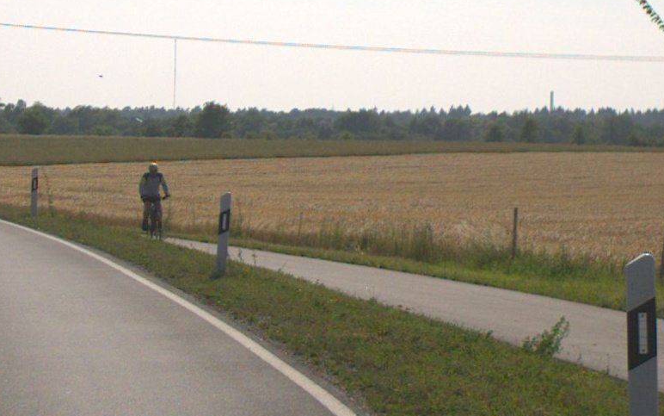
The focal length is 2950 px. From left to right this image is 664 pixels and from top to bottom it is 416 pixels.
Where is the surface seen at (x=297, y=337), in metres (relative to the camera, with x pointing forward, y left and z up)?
(23.23, 0.27, -1.01)

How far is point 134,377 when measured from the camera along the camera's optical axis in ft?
61.9

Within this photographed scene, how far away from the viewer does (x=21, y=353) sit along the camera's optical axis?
20871mm

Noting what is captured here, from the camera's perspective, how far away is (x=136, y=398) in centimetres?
1757

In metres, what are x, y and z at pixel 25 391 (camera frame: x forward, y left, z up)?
(17.79, 1.86, -1.10)

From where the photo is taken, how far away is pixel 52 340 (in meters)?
22.4

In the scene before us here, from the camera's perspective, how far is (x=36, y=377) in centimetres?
1883

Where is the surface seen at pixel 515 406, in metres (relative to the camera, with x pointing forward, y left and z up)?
(16.73, -1.04, -1.12)

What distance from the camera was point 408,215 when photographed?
2410 inches

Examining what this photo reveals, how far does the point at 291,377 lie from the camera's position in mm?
18957

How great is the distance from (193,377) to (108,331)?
4.72 metres

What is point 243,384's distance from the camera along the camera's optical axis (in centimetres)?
1864

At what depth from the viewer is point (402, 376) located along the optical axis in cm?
1924
